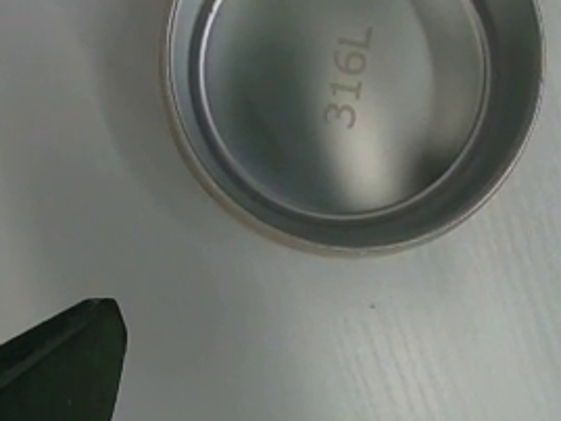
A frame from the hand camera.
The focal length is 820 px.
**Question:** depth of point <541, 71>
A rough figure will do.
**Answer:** Close to 0.23 m.

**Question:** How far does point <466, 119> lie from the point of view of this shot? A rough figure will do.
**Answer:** Its depth is about 0.28 m.

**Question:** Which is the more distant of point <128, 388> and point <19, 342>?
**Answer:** Point <128, 388> is further.

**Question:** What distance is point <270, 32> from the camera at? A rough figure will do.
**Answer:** It's roughly 0.27 m from the lens.

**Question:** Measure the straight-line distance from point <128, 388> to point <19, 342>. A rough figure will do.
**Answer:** About 0.17 m.

